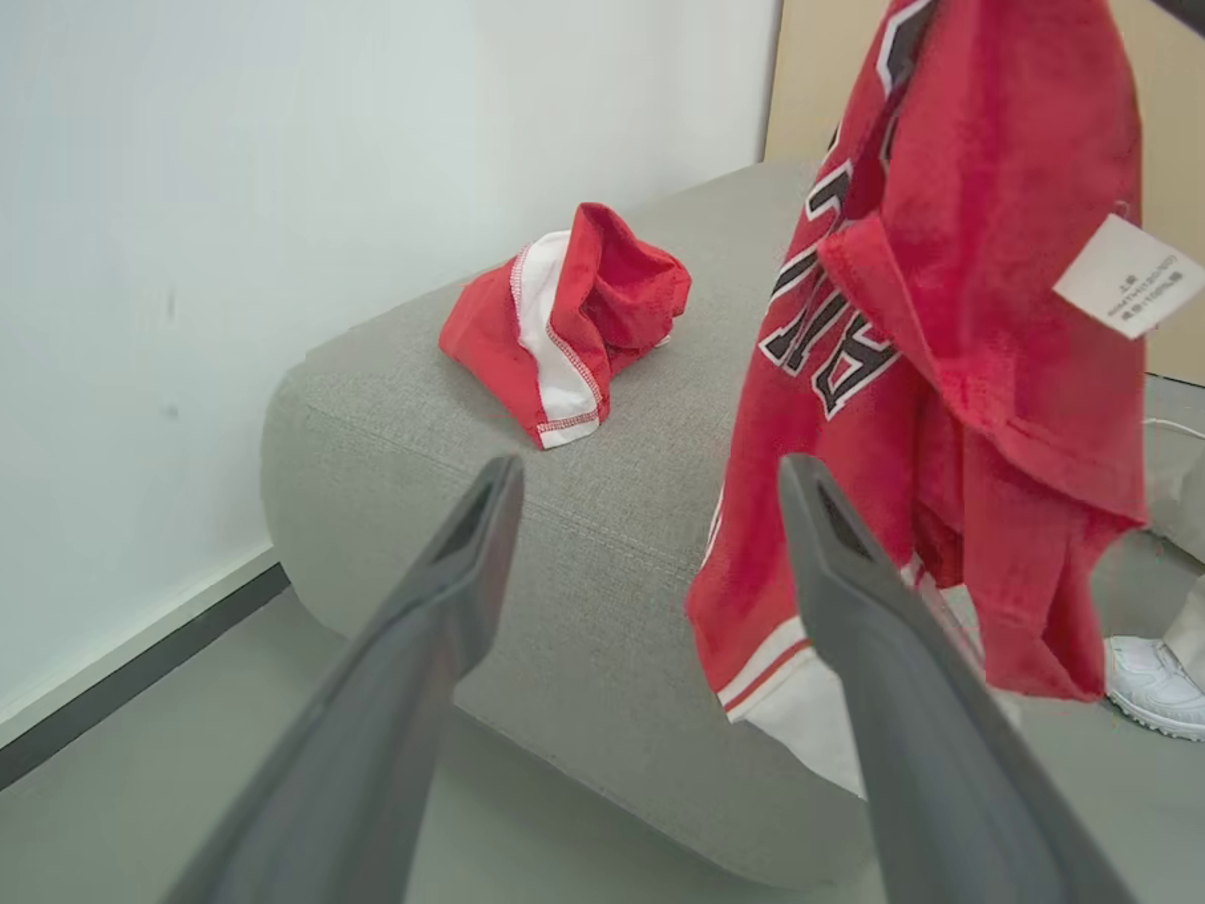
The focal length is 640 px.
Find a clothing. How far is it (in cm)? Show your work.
Location: (559, 317)
Edge pixels: (494, 394), (646, 243)
Size in pixels = √((646 - 494)² + (394 - 243)²) = 214 px
Physical size ≈ 14.2 cm
Distance from the camera = focal length × physical size / size in pixels = 640 × 14.2 / 214 = 42.5 cm
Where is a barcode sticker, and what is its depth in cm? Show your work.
Location: (1132, 281)
Edge pixels: (1083, 249), (1175, 310)
Size in pixels = √((1175 - 1083)² + (310 - 249)²) = 110 px
Physical size ≈ 3.1 cm
Distance from the camera = focal length × physical size / size in pixels = 640 × 3.1 / 110 = 18.0 cm
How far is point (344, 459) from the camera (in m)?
0.458
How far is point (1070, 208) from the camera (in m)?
0.191
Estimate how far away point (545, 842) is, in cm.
52.6
